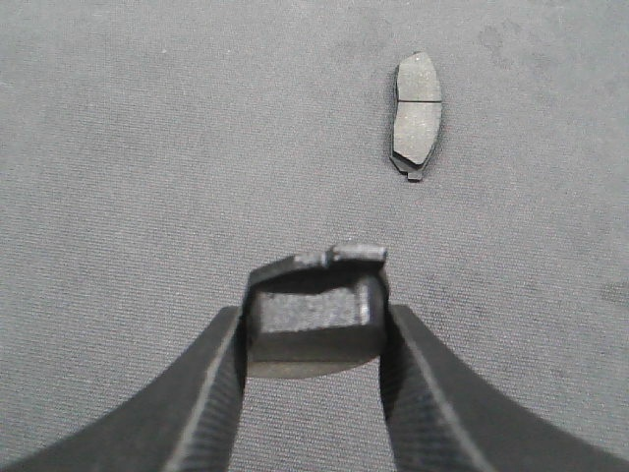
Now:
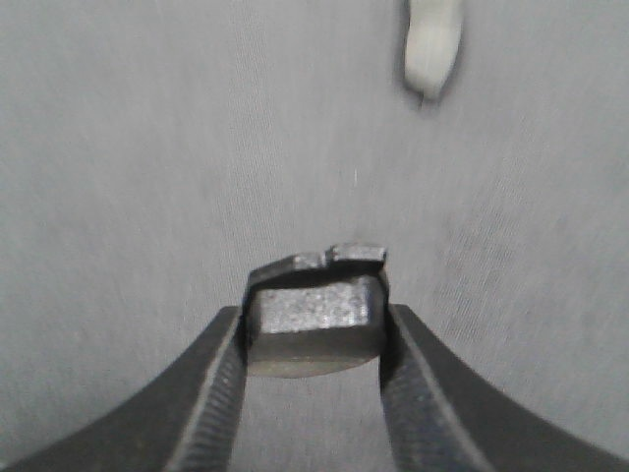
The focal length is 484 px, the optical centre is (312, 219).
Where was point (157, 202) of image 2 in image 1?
[172, 257]
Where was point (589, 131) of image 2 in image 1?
[551, 205]
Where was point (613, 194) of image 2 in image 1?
[575, 259]
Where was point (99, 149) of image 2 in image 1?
[124, 211]
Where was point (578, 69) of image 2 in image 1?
[539, 154]
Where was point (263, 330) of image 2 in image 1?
moved
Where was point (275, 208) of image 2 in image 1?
hidden
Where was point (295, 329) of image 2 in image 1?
moved
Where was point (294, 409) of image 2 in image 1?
[290, 453]
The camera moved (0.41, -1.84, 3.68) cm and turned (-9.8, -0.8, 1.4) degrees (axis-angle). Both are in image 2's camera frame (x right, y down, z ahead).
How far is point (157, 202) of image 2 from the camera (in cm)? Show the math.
Match in image 1: (172, 257)
Lens distortion: small
Without the rotation = (172, 257) rotated by (9.8, 0.8, -1.4) degrees = (179, 177)
Disparity in y = 177 − 202 = -25 px
Pixels from centre = 177 − 219 = -42 px
Depth = (focal length × move down − pixels from centre × move ahead) ÷ disparity = (484 × (-1.84) − (-42) × 3.68) ÷ (-25) = (-890.56 − (-154.56)) ÷ (-25) = -736 ÷ (-25) = 29.4 cm
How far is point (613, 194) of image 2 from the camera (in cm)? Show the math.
Match in image 1: (575, 259)
Lens distortion: small
Without the rotation = (575, 259) rotated by (9.8, 0.8, -1.4) degrees = (584, 169)
Disparity in x = 584 − 613 = -29 px
Pixels from centre = 584 − 312 = 272 px
Depth = (focal length × move right − pixels from centre × move ahead) ÷ disparity = (484 × 0.41 − 272 × 3.68) ÷ (-29) = (198.44 − 1000.96) ÷ (-29) = -802.52 ÷ (-29) = 27.7 cm
